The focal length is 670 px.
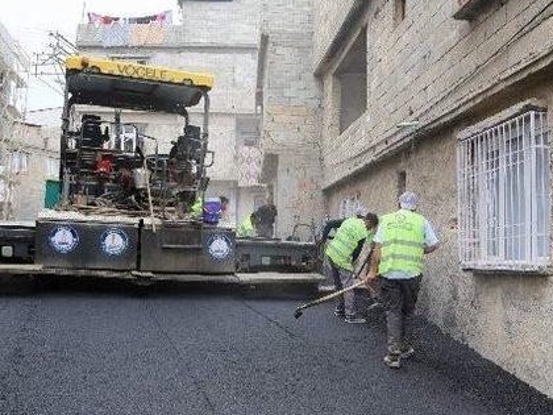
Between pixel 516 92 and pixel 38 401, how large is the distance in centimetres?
433

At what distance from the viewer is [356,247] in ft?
26.7

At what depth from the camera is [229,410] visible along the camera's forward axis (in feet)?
13.6

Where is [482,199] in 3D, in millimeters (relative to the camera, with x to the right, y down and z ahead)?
(1897, -72, 6109)

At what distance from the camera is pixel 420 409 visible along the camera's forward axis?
447 cm

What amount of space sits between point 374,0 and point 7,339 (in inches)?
304

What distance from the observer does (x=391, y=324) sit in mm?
5677

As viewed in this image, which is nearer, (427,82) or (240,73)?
(427,82)

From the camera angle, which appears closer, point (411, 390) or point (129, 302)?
point (411, 390)

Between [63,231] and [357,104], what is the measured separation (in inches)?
350

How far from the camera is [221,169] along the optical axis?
103 feet

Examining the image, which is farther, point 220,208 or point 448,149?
point 220,208

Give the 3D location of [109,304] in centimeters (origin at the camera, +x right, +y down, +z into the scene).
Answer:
(-184, 108, 735)

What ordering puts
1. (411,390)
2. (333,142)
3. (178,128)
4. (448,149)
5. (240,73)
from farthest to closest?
(240,73) > (333,142) > (178,128) > (448,149) > (411,390)

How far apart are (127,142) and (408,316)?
4644 mm

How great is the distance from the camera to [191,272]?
26.8 ft

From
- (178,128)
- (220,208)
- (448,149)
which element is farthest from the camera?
(178,128)

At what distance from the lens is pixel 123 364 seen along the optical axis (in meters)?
5.05

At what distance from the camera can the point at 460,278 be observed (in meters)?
6.58

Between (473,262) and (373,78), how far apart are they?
16.4ft

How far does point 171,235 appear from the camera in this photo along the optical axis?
8040 mm

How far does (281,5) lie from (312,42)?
1.39m

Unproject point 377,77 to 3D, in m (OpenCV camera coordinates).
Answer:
(1.53, -1.97, 10.13)
